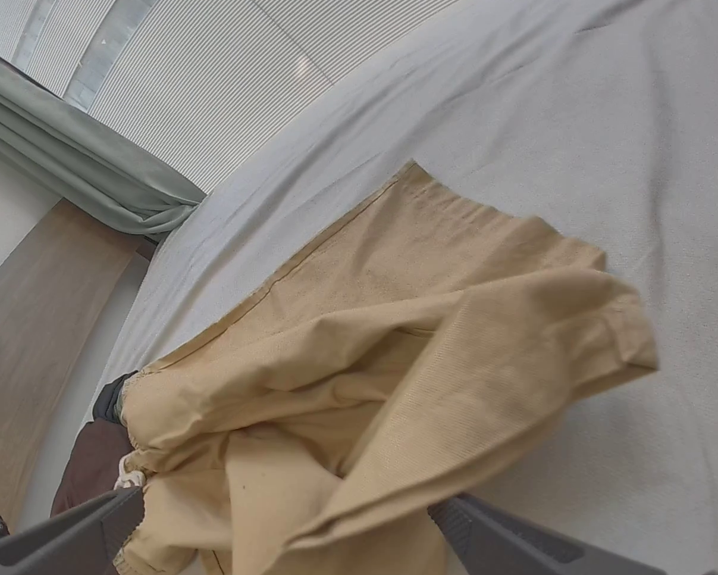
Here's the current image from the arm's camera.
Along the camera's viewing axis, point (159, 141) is 39.1 in out.
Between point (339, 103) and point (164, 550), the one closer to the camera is point (164, 550).
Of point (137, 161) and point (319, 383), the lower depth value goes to point (319, 383).
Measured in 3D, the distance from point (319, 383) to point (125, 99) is 51.6 in.
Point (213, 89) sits 36.7 in from the camera.
